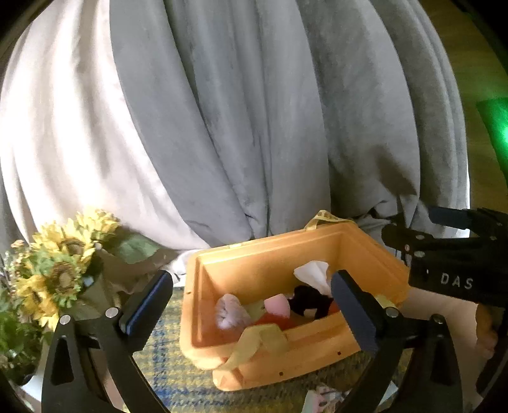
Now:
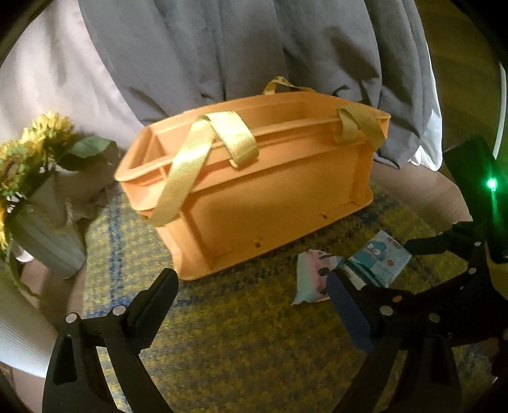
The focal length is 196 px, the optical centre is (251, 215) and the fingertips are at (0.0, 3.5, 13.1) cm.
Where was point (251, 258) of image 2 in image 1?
[274, 382]
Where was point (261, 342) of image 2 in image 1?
out of view
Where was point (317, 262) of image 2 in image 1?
[320, 398]
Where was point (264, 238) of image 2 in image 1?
[287, 370]
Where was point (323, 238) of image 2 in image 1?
[333, 370]
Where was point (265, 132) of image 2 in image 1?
[299, 338]
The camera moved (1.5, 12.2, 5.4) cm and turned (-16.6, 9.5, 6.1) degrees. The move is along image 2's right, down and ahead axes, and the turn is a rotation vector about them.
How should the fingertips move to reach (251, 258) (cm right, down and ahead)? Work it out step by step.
In image 1: (274, 382)
Lens distortion: too large to triangulate
Depth by eye ~ 21.2 cm
Right of the camera = (x - centre x) * depth / focal length = (251 - 251) * 21.2 / 196 = 0.0 cm
Down from the camera = (y - centre y) * depth / focal length = (258 - 215) * 21.2 / 196 = 4.7 cm
Offset = (right, down, depth) - fingertips = (0.0, 4.7, 21.2) - (0.0, 3.5, 13.1) = (0.0, 1.2, 8.1) cm
Between the fingers? no
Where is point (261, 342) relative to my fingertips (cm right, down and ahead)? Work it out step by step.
In image 1: out of view, so can't triangulate
Depth by eye ~ 15.0 cm
Right of the camera ~ 0.8 cm
Down from the camera ~ 11.5 cm
Offset = (right, down, depth) - fingertips = (0.8, 11.5, 15.0) - (0.0, 3.5, 13.1) = (0.8, 8.0, 1.9) cm
Between the fingers? no
